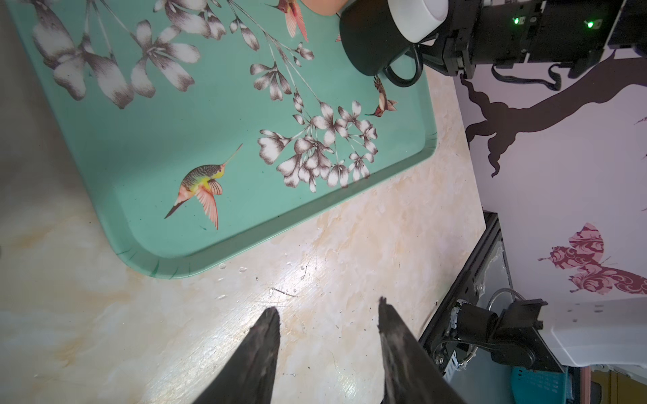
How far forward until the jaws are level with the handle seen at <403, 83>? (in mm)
The handle seen at <403, 83> is 327 mm ahead.
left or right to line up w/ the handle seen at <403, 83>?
I'm going with right.
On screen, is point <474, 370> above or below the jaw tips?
In the image, point <474, 370> is below the jaw tips.
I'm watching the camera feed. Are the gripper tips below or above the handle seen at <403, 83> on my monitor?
The gripper tips appear below the handle seen at <403, 83> in the photo.
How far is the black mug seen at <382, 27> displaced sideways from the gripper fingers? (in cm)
6.5 cm to the right.
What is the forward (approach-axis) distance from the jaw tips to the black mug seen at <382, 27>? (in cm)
25.2 cm from the fingertips.
